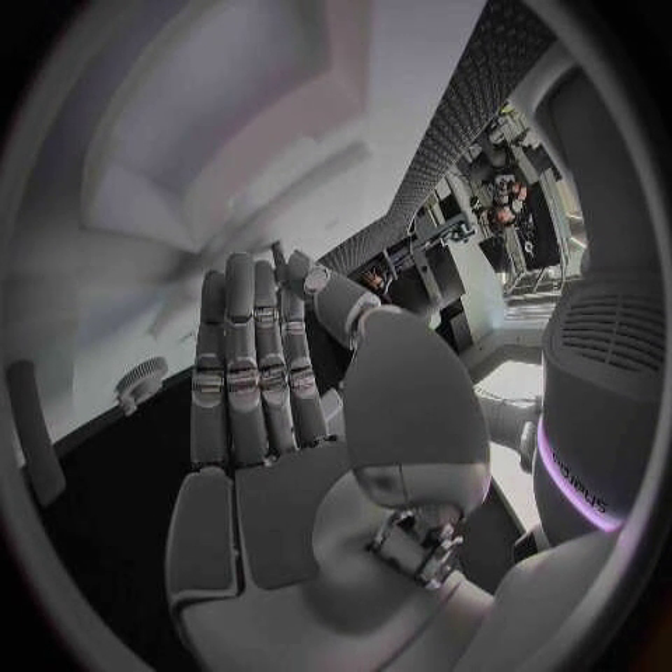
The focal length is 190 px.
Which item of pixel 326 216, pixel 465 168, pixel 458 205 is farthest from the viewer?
pixel 465 168

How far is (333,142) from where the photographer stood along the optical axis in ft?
0.228

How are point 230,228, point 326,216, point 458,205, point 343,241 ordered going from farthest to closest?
point 458,205, point 343,241, point 326,216, point 230,228

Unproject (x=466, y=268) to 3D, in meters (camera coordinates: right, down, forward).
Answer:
(2.288, -0.906, 2.619)

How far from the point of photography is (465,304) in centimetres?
282.3

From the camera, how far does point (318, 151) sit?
71mm

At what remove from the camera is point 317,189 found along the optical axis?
0.098 meters

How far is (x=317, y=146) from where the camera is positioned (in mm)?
67

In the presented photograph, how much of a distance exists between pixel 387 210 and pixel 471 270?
11.127 feet

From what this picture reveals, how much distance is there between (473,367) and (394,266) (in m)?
2.690

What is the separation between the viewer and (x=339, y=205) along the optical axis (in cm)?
13.3

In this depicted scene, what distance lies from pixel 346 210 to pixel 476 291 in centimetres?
362.6

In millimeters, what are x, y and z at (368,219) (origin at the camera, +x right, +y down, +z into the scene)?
(47, -117, 217)

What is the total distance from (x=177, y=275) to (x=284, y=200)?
0.068 metres

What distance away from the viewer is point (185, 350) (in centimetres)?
19.6

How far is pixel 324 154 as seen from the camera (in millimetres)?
74

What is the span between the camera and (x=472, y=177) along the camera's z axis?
4.852ft

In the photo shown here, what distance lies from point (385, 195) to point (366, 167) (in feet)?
0.265

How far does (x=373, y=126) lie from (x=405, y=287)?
47.48 inches

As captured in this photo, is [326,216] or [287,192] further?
[326,216]

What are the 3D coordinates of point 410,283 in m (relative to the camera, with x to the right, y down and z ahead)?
(0.524, -0.273, 1.160)
